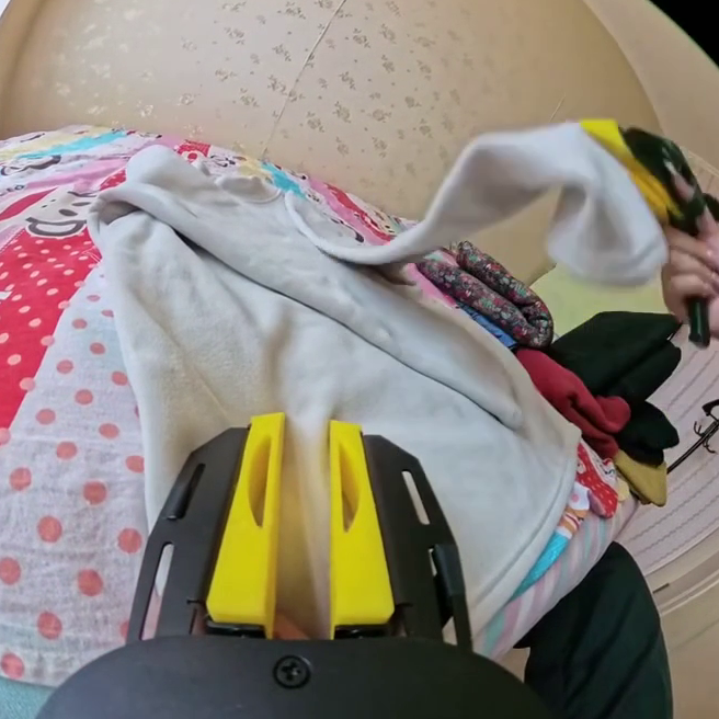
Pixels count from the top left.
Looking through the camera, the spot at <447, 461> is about 19cm away.
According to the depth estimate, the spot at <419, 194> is 160cm from the camera.
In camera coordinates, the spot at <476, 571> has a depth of 14cm.
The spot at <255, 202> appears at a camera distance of 46cm.
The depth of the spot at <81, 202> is 27cm.
